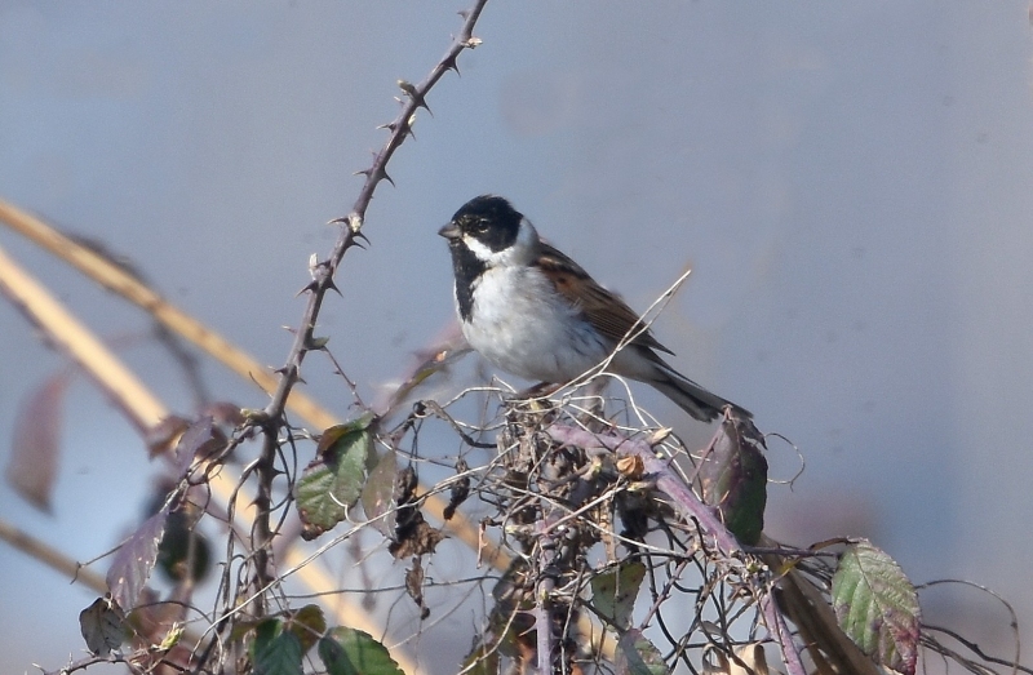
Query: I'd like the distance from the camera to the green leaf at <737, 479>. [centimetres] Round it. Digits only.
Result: 62
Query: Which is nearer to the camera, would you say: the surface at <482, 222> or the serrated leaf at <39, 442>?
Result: serrated leaf at <39, 442>
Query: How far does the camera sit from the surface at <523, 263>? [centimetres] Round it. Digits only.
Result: 117
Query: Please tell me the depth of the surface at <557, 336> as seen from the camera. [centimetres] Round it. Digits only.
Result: 114
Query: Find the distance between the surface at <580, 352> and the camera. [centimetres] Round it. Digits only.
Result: 115
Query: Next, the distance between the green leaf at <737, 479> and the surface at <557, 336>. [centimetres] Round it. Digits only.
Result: 53
